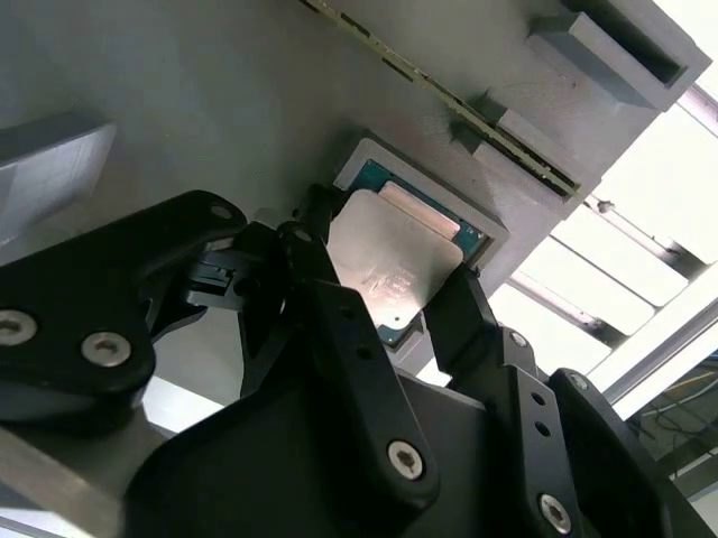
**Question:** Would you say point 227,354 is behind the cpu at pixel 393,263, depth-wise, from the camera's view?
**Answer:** Yes.

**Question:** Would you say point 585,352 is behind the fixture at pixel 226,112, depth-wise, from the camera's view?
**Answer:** Yes.

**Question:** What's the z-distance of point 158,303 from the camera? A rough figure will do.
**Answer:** Roughly 0.09 metres.

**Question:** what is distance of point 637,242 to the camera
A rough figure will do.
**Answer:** Roughly 0.17 metres.

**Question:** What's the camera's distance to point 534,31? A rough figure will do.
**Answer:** Roughly 0.13 metres.

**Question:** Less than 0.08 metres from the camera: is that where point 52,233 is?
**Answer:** No.

